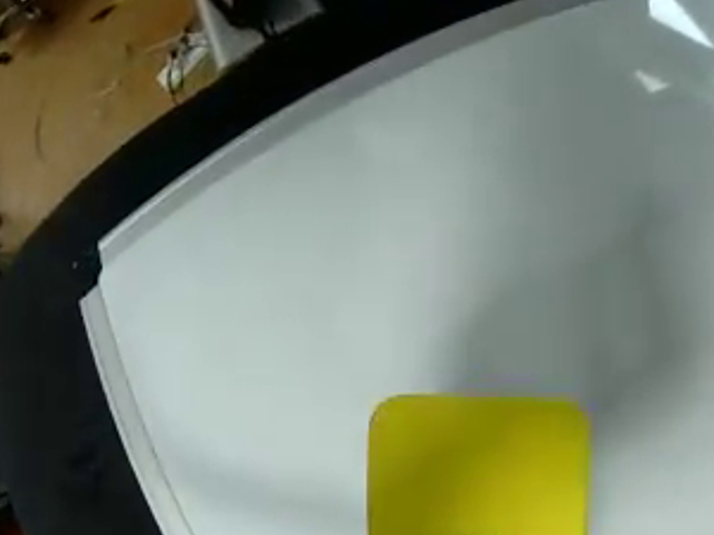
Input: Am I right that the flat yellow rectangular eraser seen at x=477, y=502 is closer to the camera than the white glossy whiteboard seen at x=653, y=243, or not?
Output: Yes.
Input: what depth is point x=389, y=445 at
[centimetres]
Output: 9.7
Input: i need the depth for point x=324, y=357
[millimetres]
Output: 197
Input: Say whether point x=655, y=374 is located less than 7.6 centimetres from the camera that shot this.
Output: No.
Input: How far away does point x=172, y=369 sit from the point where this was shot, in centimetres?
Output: 21.7
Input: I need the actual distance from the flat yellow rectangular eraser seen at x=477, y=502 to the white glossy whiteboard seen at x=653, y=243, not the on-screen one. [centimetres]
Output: 13.7
